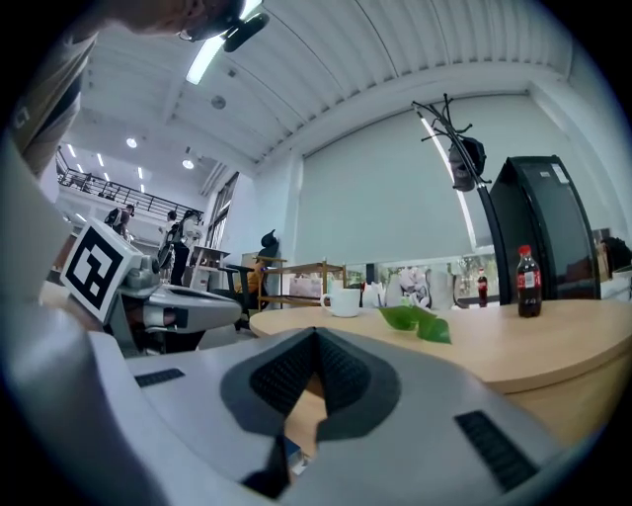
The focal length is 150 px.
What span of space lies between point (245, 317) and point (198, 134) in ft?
10.116

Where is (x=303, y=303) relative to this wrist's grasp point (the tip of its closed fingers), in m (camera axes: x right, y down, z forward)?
(-0.081, 0.242, 0.763)

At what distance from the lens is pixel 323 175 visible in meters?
1.876

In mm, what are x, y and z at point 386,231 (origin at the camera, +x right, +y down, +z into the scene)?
(604, -202, 1248)

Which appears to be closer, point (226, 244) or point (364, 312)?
point (364, 312)

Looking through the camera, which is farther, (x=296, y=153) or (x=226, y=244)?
(x=226, y=244)

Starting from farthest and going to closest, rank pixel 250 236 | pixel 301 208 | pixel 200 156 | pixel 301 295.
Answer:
pixel 200 156 → pixel 250 236 → pixel 301 208 → pixel 301 295

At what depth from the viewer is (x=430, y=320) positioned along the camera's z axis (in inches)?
7.97

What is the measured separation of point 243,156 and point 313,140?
152.3cm

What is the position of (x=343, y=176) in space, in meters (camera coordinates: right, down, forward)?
(0.298, -0.940, 1.666)

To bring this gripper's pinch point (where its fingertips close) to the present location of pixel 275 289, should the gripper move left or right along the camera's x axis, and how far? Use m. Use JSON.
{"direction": "left", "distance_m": 0.500}

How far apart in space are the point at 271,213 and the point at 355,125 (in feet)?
5.728

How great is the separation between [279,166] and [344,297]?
8.299 feet

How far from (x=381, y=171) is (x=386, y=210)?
18.76 inches

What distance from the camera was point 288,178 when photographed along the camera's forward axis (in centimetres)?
199.3

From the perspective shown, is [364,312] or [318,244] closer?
[364,312]

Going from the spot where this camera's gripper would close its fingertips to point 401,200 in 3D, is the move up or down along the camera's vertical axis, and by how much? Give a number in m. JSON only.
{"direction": "up", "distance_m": 0.547}

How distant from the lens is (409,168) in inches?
47.16

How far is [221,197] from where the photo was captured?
226.75 inches

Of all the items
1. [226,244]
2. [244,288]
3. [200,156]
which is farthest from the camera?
[200,156]

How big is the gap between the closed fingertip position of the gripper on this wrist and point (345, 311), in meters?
0.375

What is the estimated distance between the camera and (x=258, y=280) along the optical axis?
1.353m

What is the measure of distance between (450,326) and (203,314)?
48.1 centimetres

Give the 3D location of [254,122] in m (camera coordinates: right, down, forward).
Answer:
(-1.032, -2.141, 1.837)

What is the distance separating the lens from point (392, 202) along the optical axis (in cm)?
125.9

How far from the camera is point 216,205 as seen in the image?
601.1cm

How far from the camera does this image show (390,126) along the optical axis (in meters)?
1.388
